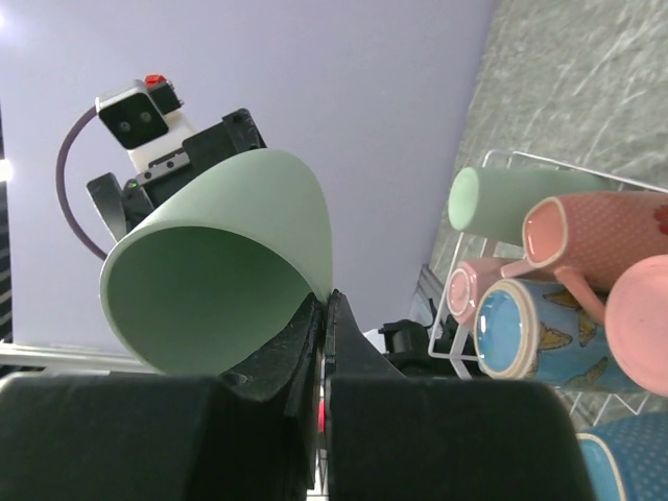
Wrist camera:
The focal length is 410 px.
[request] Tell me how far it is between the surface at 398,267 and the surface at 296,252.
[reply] 0.808 m
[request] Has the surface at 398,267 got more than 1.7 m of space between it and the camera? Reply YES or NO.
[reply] NO
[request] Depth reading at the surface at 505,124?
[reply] 0.657 m
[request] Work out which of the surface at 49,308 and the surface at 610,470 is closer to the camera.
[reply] The surface at 610,470
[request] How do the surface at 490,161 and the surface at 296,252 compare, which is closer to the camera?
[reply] The surface at 296,252
